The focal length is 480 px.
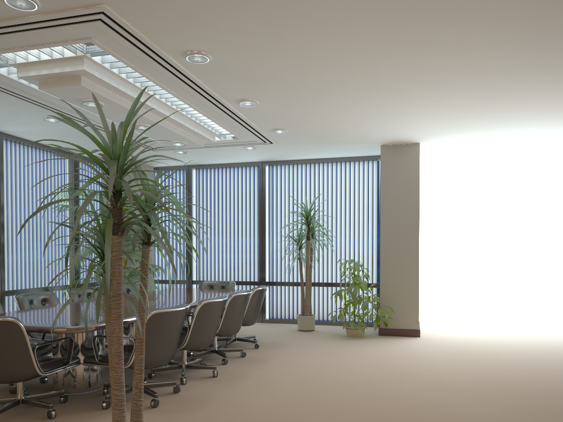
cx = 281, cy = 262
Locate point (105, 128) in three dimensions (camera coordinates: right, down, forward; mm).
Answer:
(-739, -565, 2040)

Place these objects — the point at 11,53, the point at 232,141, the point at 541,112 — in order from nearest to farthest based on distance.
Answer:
the point at 11,53 → the point at 541,112 → the point at 232,141

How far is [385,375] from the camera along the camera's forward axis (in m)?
5.28

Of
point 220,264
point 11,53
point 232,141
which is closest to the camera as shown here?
point 11,53

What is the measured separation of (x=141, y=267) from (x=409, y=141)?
20.0 ft

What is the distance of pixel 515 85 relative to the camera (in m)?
4.97

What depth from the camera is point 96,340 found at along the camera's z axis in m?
4.69

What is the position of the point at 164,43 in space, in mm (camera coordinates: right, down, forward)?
(-958, -1787, 3956)

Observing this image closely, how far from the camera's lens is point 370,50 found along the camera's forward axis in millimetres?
4098

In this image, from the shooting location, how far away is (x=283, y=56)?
4212mm

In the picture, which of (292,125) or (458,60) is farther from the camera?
(292,125)

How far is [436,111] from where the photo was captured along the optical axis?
5859 millimetres

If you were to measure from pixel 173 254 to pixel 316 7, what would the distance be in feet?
23.2

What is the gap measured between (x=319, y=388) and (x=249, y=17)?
3314 mm

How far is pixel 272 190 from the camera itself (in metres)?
9.23

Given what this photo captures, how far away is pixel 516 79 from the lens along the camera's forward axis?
15.7ft

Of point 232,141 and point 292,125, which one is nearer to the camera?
point 292,125

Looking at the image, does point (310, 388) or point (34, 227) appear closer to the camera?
point (310, 388)

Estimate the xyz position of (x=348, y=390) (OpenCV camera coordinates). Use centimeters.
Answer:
(65, 124, 467)

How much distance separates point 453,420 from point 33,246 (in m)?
6.70

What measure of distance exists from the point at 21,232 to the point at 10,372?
14.4 feet

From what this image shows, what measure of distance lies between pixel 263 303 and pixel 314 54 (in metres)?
5.64

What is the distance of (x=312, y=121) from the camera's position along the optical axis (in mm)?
6299
